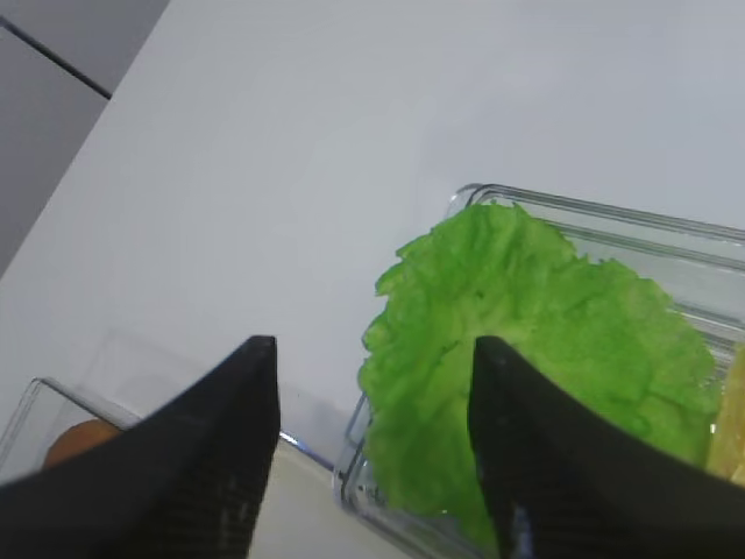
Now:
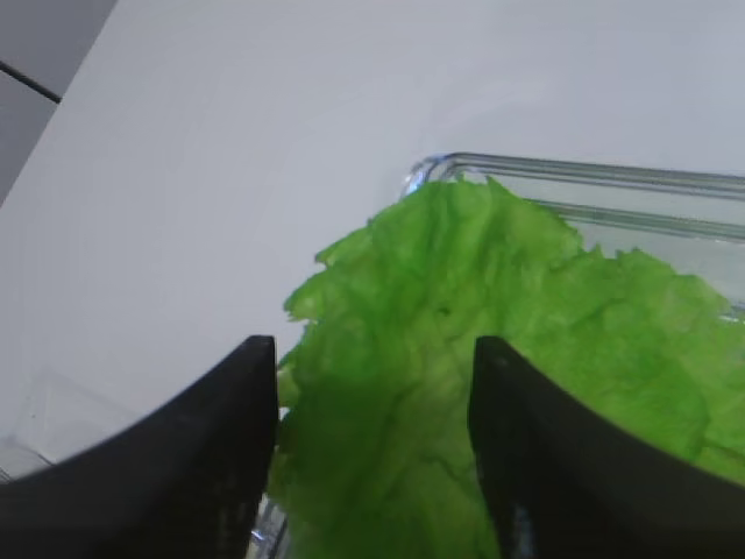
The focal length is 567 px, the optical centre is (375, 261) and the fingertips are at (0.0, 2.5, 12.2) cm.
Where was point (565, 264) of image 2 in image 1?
[563, 267]
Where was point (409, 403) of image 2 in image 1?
[451, 354]
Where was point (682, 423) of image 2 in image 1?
[635, 379]
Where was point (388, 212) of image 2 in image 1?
[444, 224]
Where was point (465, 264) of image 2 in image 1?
[495, 262]
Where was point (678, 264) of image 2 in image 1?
[640, 271]
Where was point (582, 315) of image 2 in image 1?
[572, 303]
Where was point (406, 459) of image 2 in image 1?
[449, 393]
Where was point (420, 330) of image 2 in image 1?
[463, 305]
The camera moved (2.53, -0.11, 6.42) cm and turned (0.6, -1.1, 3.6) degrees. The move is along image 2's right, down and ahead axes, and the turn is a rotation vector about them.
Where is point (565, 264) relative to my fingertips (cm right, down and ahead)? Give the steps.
In image 1: (563, 267)
Lens distortion: small
With the camera's turn undone = (563, 267) rotated by (-0.6, 1.1, -3.6) degrees = (575, 261)
Parallax in x = 575 - 565 = 10 px
Pixels from centre = 575 - 375 = 200 px
Depth = (focal length * move right - pixels from centre * move ahead) / parallax = (567 * 2.53 - 200 * 6.42) / 10 = (1434.51 - 1284) / 10 = 150.51 / 10 = 15.1 cm
Right of the camera = (x - centre x) * depth / focal length = (565 - 375) * 15.1 / 567 = 5.1 cm
Down from the camera = (y - centre y) * depth / focal length = (264 - 261) * 15.1 / 567 = 0.1 cm
Offset = (right, down, depth) - fingertips = (5.1, 0.1, 15.1) - (0.0, 2.5, 12.2) = (5.1, -2.4, 2.9) cm
Would the fingertips close on that exact spot? no
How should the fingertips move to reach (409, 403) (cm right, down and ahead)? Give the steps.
In image 1: (451, 354)
Lens distortion: small
With the camera's turn undone = (451, 354) rotated by (-0.6, 1.1, -3.6) degrees = (468, 355)
Parallax in x = 468 - 409 = 59 px
Pixels from centre = 468 - 375 = 93 px
Depth = (focal length * move right - pixels from centre * move ahead) / parallax = (567 * 2.53 - 93 * 6.42) / 59 = (1434.51 - 597.06) / 59 = 837.45 / 59 = 14.2 cm
Right of the camera = (x - centre x) * depth / focal length = (409 - 375) * 14.2 / 567 = 0.9 cm
Down from the camera = (y - centre y) * depth / focal length = (403 - 261) * 14.2 / 567 = 3.6 cm
Offset = (right, down, depth) - fingertips = (0.9, 3.6, 14.2) - (0.0, 2.5, 12.2) = (0.9, 1.1, 2.0) cm
Would the fingertips close on that exact spot? maybe
